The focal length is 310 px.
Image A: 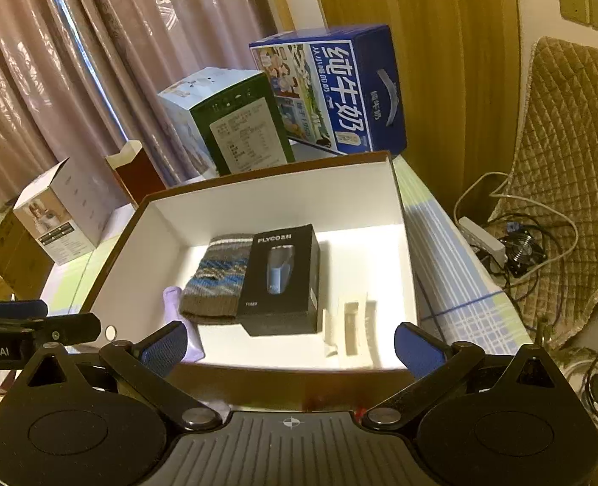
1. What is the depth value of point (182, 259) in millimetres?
About 480 mm
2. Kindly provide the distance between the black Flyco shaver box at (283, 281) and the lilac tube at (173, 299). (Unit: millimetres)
About 160 mm
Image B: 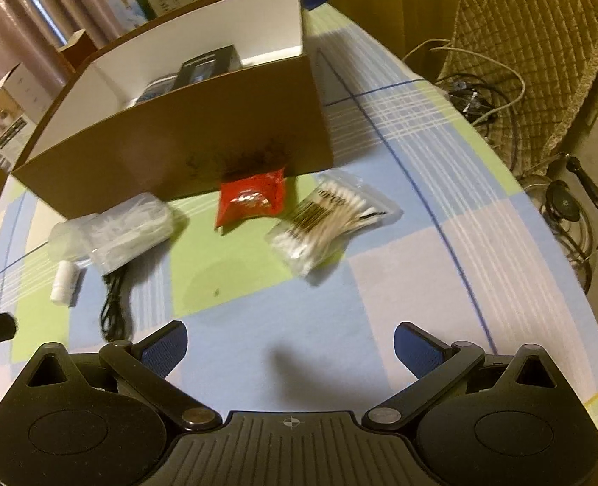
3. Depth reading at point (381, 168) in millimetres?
About 264 mm
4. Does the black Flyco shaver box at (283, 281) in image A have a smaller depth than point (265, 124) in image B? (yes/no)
No
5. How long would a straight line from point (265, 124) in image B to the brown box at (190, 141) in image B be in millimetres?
About 64 mm
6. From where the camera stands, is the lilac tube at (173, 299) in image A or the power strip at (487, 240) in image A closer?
The lilac tube
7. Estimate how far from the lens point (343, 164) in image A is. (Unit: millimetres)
About 353 mm
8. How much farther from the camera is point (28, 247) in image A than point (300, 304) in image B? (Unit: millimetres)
779 mm
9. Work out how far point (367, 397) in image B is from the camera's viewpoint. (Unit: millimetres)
About 183 mm
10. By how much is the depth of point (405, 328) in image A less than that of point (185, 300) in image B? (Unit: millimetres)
132 mm
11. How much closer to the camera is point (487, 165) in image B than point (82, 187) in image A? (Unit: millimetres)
337 mm
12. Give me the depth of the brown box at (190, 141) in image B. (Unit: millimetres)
About 237 mm
